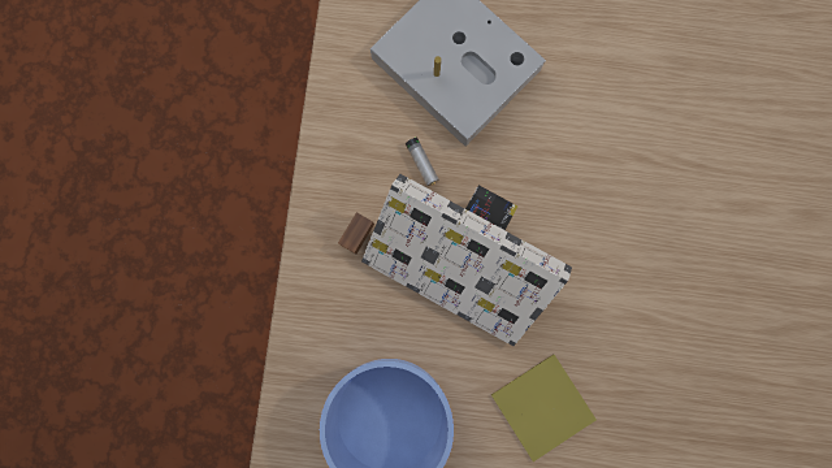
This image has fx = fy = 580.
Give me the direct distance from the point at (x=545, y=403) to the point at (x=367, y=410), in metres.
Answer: 0.176 m
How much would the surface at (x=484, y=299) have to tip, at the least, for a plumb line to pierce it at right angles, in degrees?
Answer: 50 deg
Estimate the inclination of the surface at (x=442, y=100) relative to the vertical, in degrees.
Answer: 90 deg
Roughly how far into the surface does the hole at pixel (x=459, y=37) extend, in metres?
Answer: 0.022 m
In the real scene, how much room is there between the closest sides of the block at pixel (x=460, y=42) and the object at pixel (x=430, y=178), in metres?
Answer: 0.030 m
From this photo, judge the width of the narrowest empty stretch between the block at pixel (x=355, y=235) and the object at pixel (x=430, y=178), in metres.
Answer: 0.067 m
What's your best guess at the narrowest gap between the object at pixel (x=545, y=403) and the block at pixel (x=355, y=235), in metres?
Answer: 0.195 m
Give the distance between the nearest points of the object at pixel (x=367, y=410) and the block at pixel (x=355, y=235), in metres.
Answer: 0.106 m
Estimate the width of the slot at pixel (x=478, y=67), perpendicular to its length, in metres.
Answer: 0.020 m
